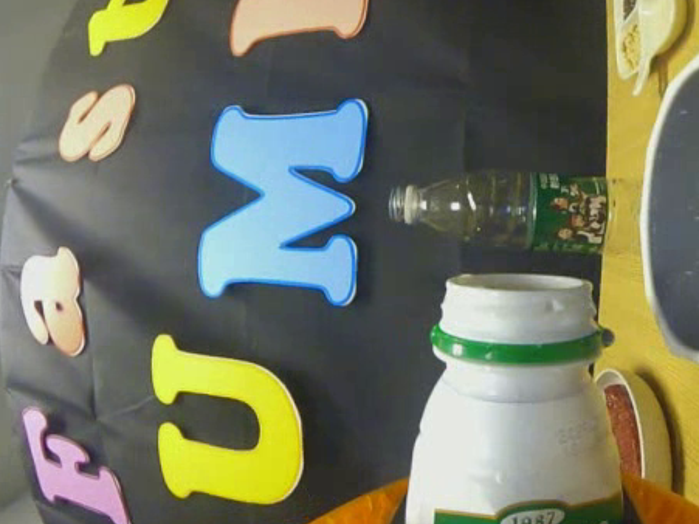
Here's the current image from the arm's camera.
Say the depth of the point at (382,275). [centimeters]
78.4 centimeters

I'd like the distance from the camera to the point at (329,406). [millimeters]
799 millimeters

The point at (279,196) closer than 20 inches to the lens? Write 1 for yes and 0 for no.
0

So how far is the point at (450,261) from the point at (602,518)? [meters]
0.673 meters

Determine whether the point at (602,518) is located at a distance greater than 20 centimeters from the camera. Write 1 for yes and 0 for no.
0

